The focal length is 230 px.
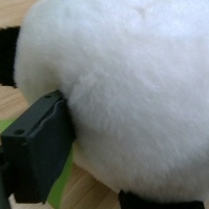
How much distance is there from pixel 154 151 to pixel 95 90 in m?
0.033

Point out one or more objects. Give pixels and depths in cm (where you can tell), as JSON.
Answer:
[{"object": "panda", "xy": [150, 89], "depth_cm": 8.6}, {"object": "green tag", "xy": [58, 181]}]

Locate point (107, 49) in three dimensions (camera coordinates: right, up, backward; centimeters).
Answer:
(0.1, 2.2, -9.0)

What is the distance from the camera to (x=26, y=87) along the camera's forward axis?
0.110 metres

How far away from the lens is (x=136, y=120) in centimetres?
8.7

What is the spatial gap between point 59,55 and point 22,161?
0.045 m

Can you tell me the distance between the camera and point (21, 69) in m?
0.107

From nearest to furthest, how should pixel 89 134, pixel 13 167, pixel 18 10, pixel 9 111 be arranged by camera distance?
pixel 13 167 → pixel 89 134 → pixel 9 111 → pixel 18 10

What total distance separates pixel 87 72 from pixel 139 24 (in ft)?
0.093

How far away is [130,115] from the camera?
8.8 centimetres

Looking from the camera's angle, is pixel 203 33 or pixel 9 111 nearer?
pixel 203 33

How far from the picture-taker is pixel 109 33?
0.091m

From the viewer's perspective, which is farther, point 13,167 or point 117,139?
point 117,139

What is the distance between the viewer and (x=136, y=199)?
0.088m

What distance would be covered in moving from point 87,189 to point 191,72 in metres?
0.097

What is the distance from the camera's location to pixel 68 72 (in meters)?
0.090

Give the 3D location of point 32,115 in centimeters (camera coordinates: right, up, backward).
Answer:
(-2.4, -0.3, -8.0)

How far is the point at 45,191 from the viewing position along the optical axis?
7.7cm
